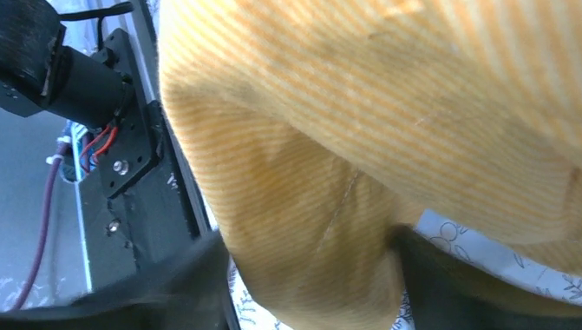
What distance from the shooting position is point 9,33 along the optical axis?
293 mm

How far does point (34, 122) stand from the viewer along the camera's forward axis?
516 mm

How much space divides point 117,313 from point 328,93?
0.176 feet

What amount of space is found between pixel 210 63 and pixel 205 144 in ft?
0.072

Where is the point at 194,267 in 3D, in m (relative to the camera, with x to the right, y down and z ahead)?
(-0.025, 0.027, 0.099)

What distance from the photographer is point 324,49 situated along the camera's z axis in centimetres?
6.7

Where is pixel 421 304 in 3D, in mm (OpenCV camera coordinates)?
(38, 40, 105)

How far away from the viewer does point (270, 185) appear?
0.099 m

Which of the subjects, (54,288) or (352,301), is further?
(54,288)

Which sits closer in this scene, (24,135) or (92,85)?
(92,85)

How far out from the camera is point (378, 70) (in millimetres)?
67

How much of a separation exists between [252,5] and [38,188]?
1.600 feet

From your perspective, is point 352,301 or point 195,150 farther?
point 352,301

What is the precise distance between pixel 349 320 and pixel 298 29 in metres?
0.104

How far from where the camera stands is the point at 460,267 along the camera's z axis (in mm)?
92

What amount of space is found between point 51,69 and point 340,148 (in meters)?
0.330

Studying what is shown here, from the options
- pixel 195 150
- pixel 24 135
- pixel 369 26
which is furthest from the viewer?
pixel 24 135

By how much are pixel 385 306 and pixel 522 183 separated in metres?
0.079

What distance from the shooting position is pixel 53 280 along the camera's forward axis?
379 millimetres

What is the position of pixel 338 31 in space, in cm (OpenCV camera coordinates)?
(0.8, -2.3, 6.4)

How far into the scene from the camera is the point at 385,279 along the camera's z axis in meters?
0.132

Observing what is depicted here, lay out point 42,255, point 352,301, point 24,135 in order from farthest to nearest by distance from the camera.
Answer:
point 24,135, point 42,255, point 352,301

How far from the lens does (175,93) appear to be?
8.5 centimetres
